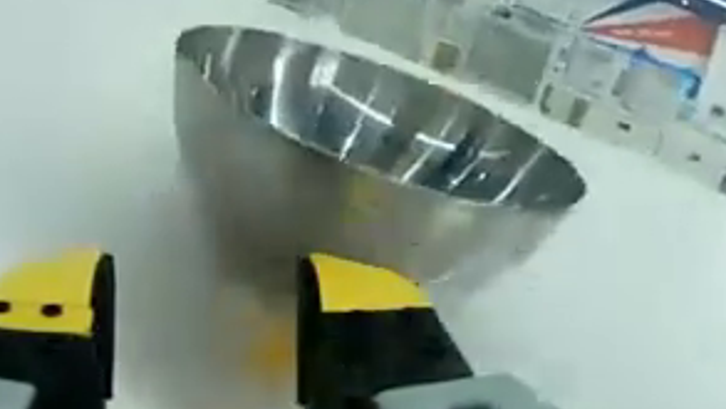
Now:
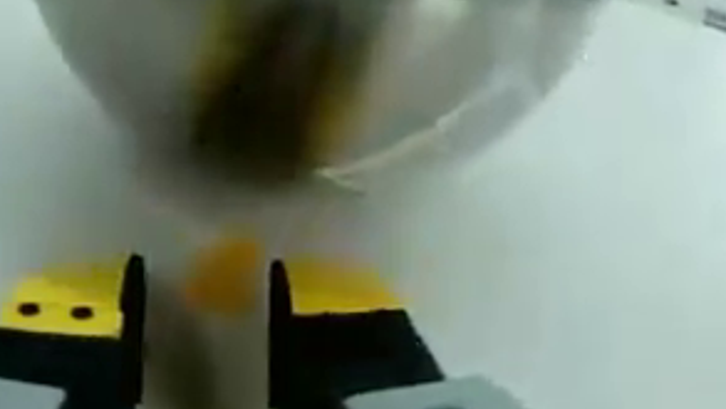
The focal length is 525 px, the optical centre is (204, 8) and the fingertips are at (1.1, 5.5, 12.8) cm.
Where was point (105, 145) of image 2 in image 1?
[189, 235]
